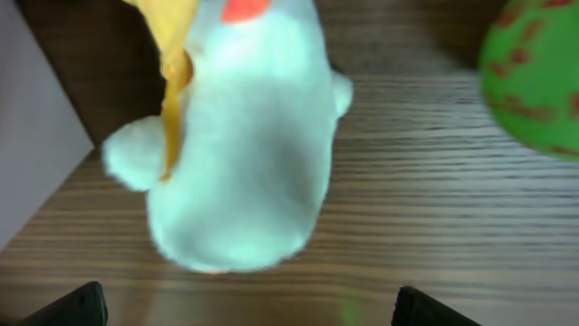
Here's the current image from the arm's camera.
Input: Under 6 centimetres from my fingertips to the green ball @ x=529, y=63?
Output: No.
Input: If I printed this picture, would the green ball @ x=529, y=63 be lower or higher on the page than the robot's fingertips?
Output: Higher.
